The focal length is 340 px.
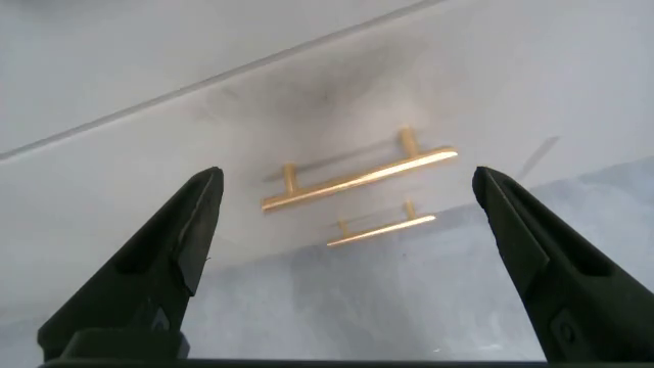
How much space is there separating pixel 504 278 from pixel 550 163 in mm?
295

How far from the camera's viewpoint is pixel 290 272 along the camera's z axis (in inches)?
28.72

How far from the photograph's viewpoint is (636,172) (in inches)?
24.47

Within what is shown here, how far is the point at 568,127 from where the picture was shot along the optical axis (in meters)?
0.349

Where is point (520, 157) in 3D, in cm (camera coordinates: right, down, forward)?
(23.1, -3.1, 39.0)

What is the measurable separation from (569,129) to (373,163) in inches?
8.88

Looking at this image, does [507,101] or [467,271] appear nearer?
[507,101]

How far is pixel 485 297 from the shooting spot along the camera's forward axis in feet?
2.094

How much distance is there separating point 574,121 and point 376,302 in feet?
1.574

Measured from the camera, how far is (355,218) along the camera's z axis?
45.8 centimetres

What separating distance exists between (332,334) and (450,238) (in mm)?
308

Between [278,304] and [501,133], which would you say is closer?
[501,133]

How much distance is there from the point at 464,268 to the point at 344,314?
25.6cm

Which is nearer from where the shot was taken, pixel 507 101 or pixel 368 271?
pixel 507 101

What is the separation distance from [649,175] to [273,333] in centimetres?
79.6

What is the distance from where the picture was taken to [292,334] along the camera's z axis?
695 mm

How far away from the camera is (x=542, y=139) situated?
1.174 ft

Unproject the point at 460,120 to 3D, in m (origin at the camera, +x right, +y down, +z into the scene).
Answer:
(0.111, -0.053, 0.273)

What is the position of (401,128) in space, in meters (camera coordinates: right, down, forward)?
(0.060, -0.044, 0.261)

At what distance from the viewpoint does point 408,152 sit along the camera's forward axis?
11.91 inches

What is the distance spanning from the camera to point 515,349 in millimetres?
613
